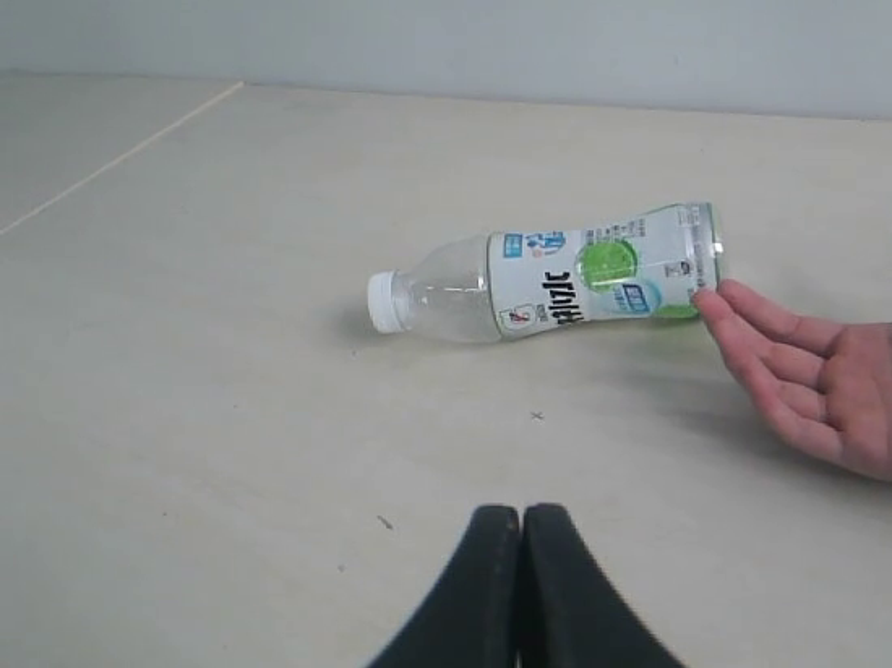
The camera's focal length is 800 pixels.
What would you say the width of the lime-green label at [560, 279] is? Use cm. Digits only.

5.8

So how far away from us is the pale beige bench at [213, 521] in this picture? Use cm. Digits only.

46.3

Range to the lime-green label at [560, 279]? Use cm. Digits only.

48.1

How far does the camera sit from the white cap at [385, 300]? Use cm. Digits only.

52.1

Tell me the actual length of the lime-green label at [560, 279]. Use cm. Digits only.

13.4

